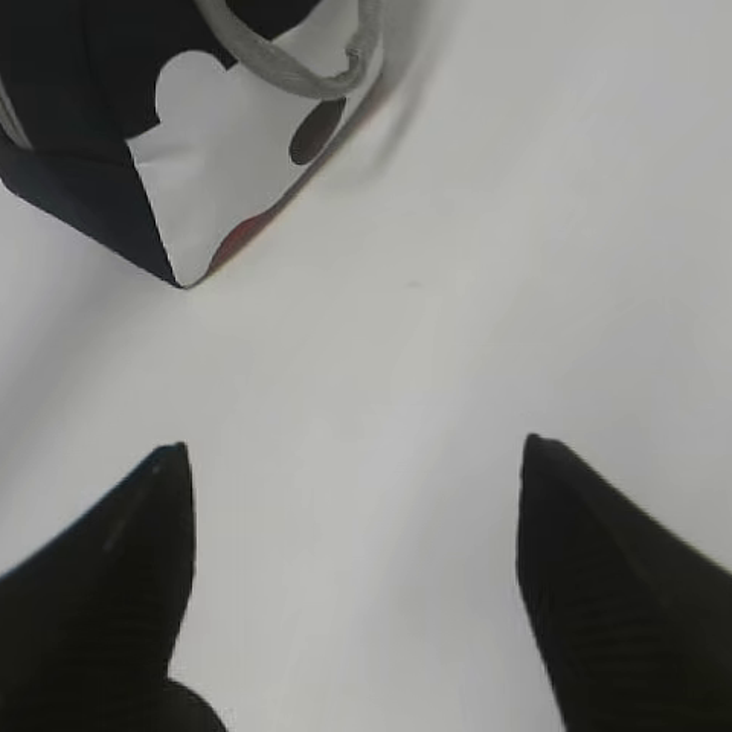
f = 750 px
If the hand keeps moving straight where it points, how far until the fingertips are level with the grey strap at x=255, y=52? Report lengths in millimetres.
approximately 257 mm

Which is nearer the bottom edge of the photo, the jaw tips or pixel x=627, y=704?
pixel x=627, y=704

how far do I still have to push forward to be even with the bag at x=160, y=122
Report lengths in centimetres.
approximately 26.1 cm

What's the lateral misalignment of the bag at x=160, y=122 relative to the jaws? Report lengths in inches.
left by 3.3 in

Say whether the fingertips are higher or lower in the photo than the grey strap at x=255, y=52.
lower

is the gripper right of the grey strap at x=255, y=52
yes

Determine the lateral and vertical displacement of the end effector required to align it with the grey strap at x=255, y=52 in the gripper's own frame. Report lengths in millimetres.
left by 39 mm, up by 51 mm

